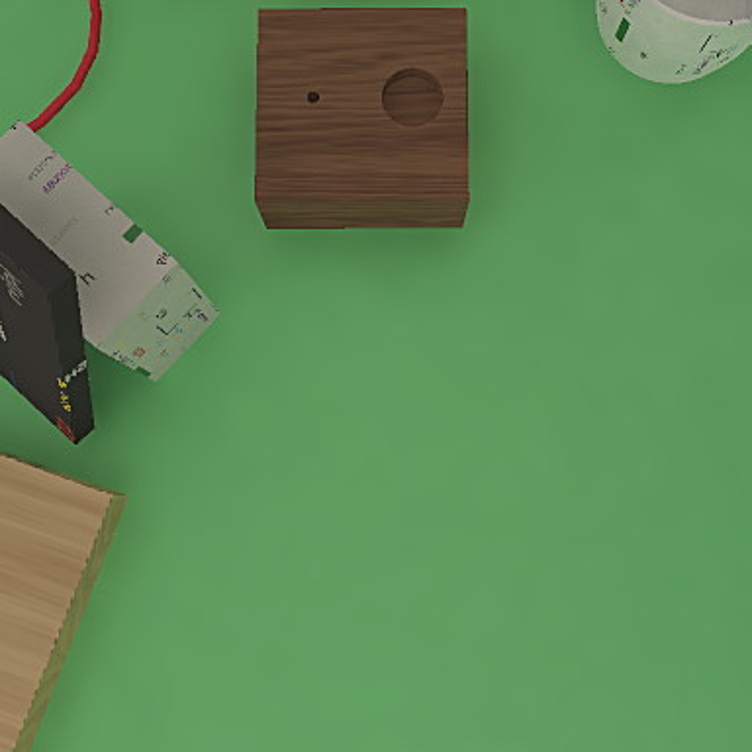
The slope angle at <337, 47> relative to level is 0 deg.
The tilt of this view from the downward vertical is 8 deg.
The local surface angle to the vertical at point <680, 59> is 5 deg.
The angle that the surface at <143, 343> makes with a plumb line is 0 deg.
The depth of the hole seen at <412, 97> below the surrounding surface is 9mm.
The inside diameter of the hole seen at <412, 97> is 27mm.
